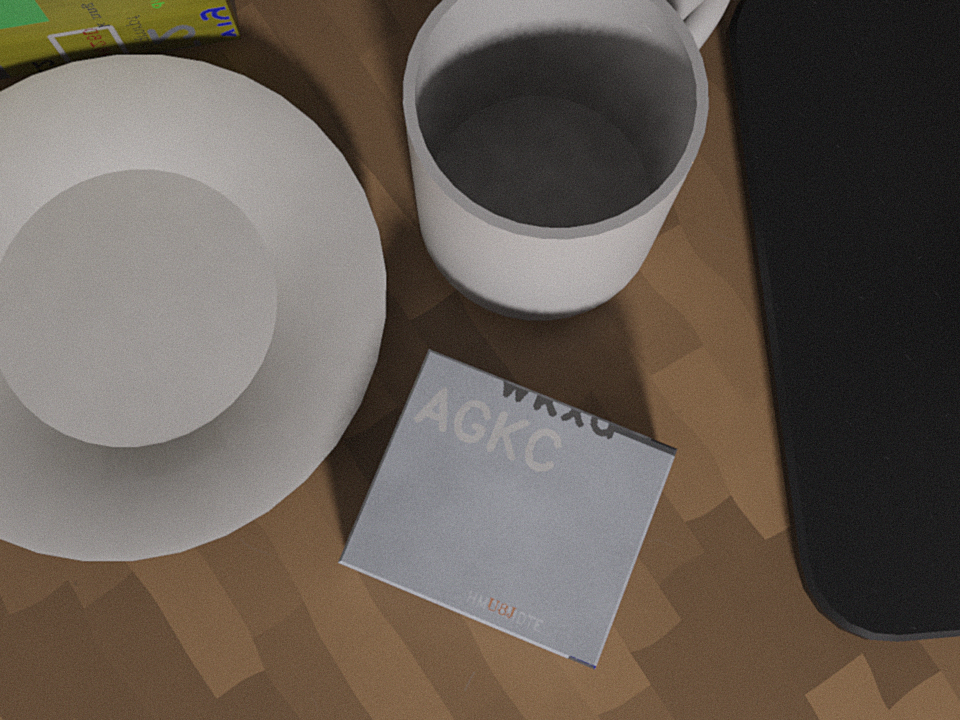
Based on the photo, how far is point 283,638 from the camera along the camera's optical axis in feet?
1.168

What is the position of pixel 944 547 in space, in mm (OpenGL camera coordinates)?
(139, -56, -353)

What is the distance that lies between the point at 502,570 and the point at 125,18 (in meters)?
0.208

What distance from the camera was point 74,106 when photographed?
37.9 cm

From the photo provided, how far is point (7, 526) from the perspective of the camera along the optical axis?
0.349 metres

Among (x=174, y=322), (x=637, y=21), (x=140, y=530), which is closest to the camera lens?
(x=637, y=21)

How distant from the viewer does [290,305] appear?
0.371m

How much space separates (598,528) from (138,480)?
0.139 m

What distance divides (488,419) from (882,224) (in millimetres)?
143

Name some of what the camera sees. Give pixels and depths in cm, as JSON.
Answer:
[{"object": "box", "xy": [509, 508], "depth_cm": 33.5}]

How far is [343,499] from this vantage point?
36.5 centimetres

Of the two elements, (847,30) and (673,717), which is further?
(847,30)

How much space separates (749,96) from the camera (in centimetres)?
38.3

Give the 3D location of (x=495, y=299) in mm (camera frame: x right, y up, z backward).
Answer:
(5, 19, -362)

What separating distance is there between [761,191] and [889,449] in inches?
3.54

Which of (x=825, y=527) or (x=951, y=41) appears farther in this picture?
(x=951, y=41)

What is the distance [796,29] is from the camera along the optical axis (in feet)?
1.273

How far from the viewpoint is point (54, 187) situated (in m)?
0.380
